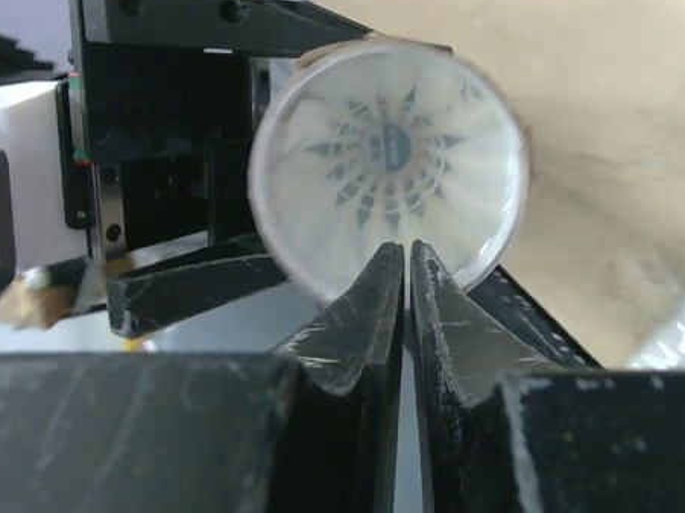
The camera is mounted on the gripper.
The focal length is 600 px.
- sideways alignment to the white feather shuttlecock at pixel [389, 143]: 5 millimeters left
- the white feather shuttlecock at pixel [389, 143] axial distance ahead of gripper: 37 millimeters
